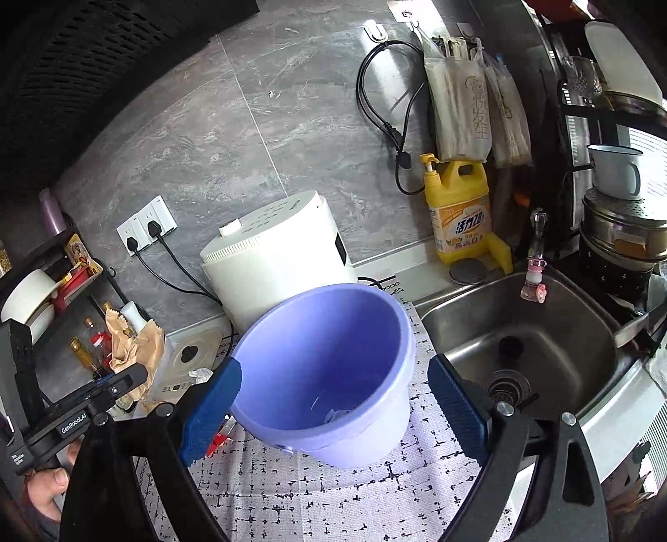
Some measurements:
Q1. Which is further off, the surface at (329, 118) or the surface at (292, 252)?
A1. surface at (329, 118)

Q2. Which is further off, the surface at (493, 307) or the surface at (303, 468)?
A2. surface at (493, 307)

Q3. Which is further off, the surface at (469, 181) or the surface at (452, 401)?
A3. surface at (469, 181)

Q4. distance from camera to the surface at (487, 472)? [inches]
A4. 1.7

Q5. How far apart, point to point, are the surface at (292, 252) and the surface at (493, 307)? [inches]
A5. 16.8

